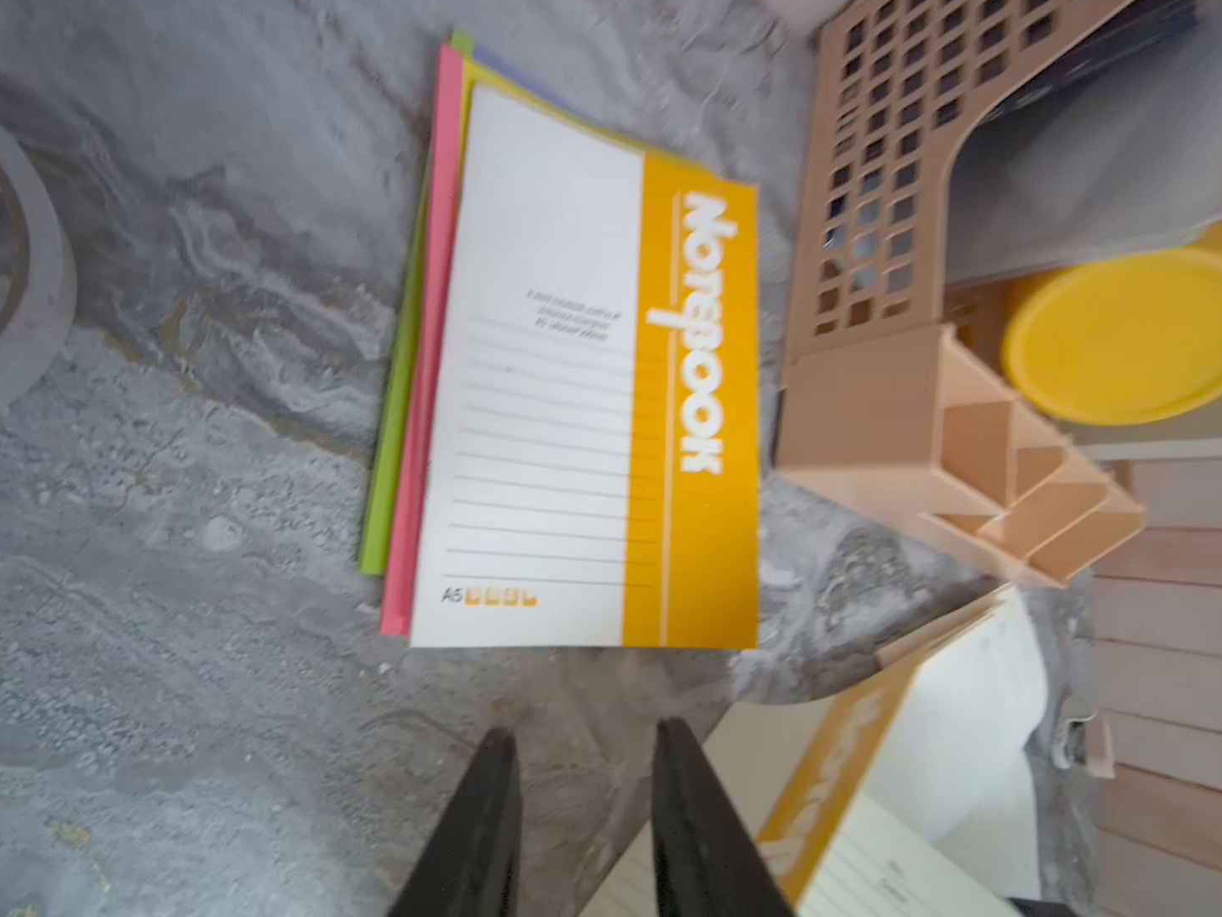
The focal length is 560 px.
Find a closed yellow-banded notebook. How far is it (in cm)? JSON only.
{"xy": [581, 398], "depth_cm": 22.2}
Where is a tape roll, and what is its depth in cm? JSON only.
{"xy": [30, 285], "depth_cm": 14.5}
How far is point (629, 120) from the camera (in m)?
0.297
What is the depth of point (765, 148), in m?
0.361
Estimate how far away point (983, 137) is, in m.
0.327
